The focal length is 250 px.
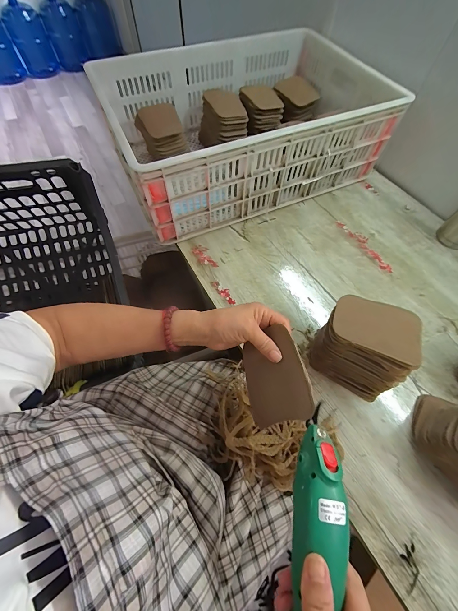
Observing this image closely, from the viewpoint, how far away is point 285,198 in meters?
0.633

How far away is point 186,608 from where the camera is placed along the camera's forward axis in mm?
197

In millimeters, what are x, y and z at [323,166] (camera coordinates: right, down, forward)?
(219, -321, 589)

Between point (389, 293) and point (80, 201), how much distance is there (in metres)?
0.758

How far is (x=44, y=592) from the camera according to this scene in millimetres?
142

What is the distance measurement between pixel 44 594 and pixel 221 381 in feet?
1.020

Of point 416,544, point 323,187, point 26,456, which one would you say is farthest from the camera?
point 323,187

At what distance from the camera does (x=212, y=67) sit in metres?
0.679

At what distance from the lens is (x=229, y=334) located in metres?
0.313

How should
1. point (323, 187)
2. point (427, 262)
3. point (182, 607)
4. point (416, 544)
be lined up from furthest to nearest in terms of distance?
point (323, 187) > point (427, 262) > point (416, 544) > point (182, 607)

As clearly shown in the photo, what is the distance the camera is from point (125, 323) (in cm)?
32.3

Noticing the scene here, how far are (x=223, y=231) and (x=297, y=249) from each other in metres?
0.177

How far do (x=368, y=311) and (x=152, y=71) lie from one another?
2.489 ft

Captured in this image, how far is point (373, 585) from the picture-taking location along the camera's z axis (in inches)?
26.79

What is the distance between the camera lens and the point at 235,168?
1.598 ft

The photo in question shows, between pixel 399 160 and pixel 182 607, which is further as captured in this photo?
pixel 399 160

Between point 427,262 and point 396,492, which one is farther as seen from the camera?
point 427,262

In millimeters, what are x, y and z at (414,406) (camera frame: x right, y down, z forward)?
(303, 165, 417)

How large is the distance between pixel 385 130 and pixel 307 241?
31.0 centimetres

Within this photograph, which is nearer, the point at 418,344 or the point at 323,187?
the point at 418,344

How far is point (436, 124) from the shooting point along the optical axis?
61.8 centimetres

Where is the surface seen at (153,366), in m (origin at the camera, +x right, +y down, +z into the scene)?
(-0.147, 0.118, 0.491)

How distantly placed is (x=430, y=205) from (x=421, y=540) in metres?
0.779
